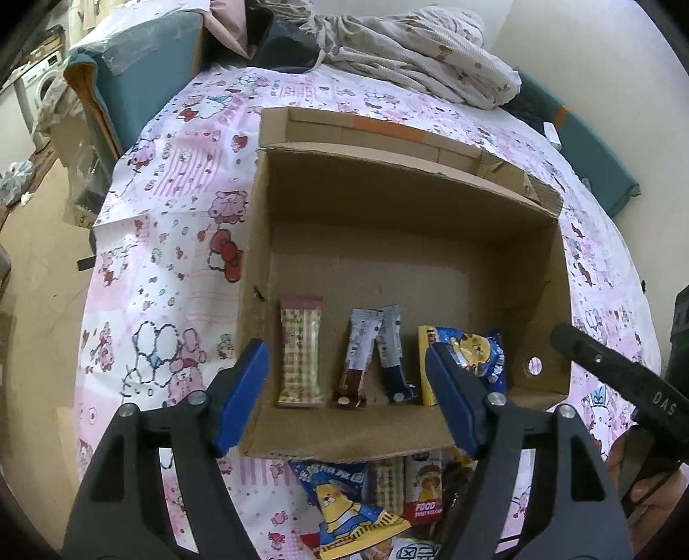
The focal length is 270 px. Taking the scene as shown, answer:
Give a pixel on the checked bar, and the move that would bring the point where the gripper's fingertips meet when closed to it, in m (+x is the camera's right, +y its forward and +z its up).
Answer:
[300, 351], offset (-0.038, 0.086, -0.029)

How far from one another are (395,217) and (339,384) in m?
0.16

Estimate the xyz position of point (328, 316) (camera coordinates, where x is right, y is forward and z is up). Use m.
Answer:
(-0.016, 0.236, -0.036)

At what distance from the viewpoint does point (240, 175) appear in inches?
12.92

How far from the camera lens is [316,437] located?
148 mm

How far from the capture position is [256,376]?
0.311ft

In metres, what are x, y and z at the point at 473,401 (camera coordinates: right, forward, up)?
(0.040, 0.070, -0.039)

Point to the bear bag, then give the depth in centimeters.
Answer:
[472,353], 22.7 centimeters

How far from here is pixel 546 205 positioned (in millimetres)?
222

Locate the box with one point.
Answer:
[259, 241]

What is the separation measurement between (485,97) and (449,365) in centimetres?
106.2

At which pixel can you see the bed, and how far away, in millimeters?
(172,181), 298 millimeters

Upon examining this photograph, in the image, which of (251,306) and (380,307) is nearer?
(251,306)

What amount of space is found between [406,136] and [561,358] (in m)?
0.33

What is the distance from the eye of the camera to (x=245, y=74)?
49.6 cm

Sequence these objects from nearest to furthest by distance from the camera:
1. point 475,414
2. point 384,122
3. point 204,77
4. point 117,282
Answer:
point 475,414, point 117,282, point 384,122, point 204,77

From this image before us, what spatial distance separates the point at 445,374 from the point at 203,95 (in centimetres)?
62.9

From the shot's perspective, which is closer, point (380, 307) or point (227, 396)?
point (227, 396)

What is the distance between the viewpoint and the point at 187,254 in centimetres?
25.0

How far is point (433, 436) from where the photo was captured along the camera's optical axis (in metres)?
0.15

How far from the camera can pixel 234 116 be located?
1.210 feet
